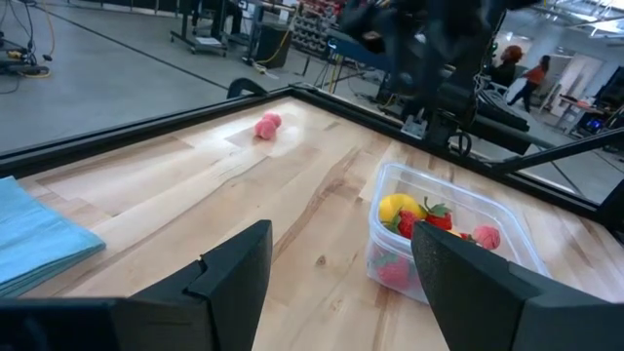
So how far away from us is the teal cloth located at (46,244) in this picture (inches)? Reply in plain English.
9.6 in, roughly.
Looking at the gripper, is the red strawberry located at (439,214) off to its left or its right? Reply in plain English.
The answer is right.
what's the side-to-side gap from the fingers to the teal cloth located at (46,244)
Report lengths in inches. Reply in plain English.
Something like 8.6 in to the left.
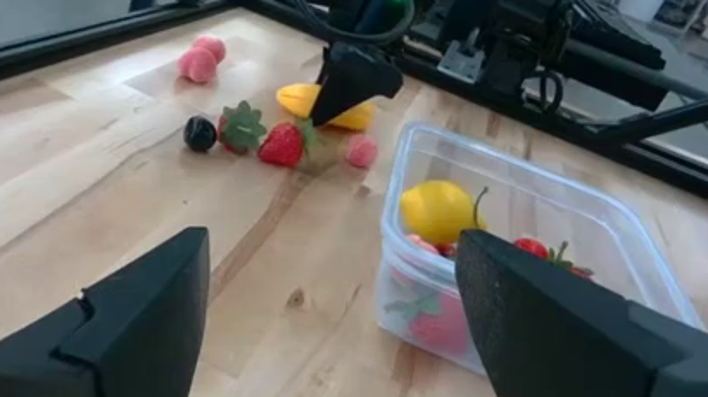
So how far away from us is the yellow lemon located at (436,202) in this picture (inches)? Reply in plain English.
15.2 in, roughly.
Looking at the gripper, is the dark berry located at (201,137) off to its left or its right? Reply in plain English.
The answer is left.
what's the side-to-side gap from the fingers to the yellow lemon located at (436,202)
Report lengths in inches. Reply in plain English.
Something like 3.7 in to the right.
